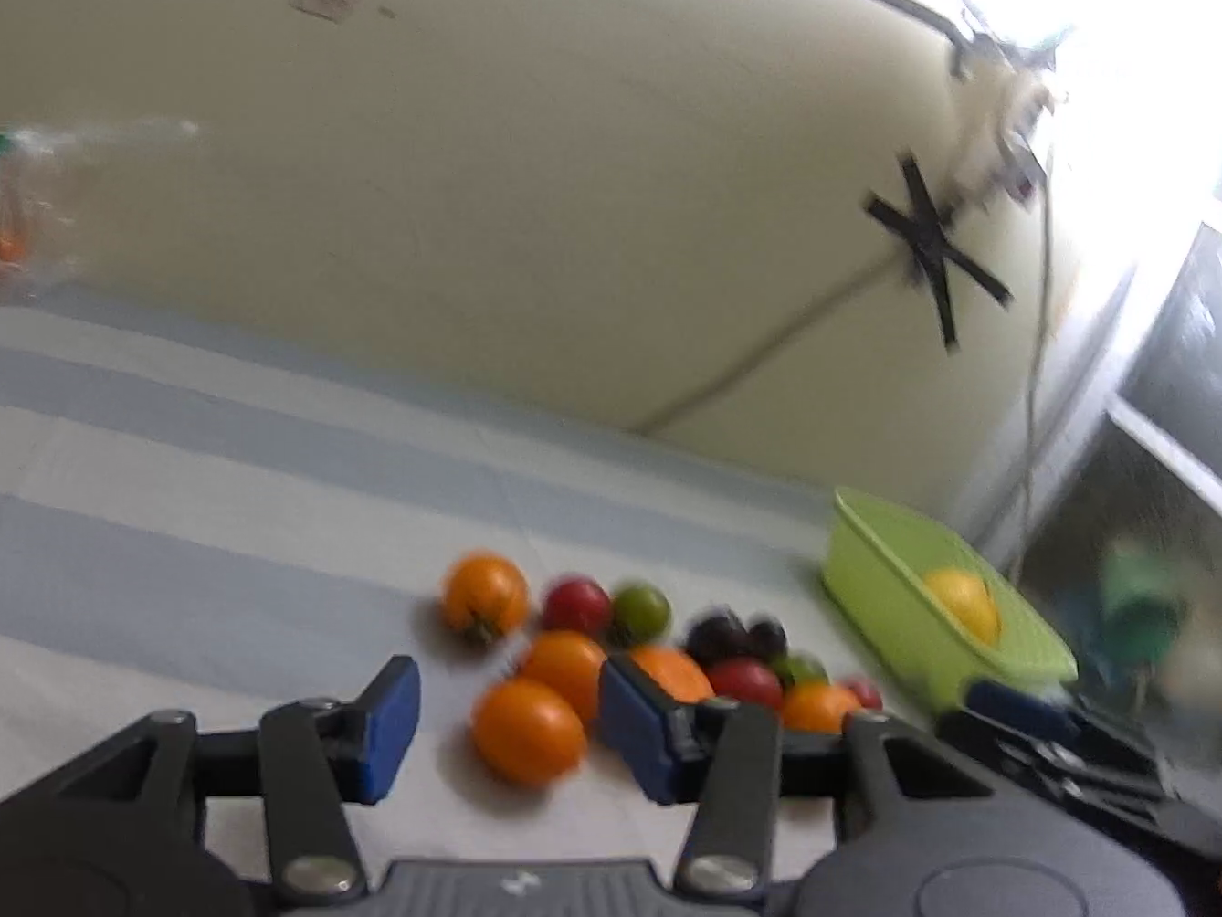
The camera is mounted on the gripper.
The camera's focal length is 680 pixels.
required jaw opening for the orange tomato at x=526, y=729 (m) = 0.03
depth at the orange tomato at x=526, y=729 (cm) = 19
